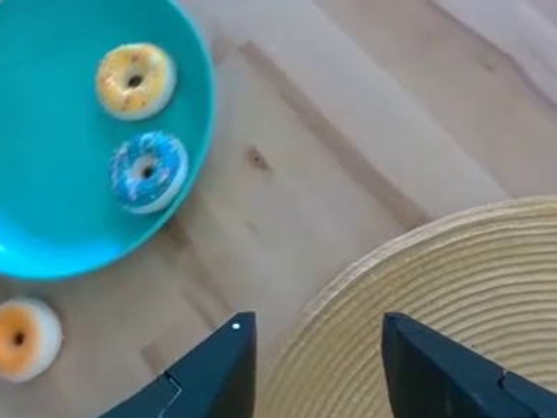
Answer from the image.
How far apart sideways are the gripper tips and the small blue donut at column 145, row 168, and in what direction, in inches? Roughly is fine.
Left 4in

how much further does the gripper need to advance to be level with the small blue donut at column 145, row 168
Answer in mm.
178mm

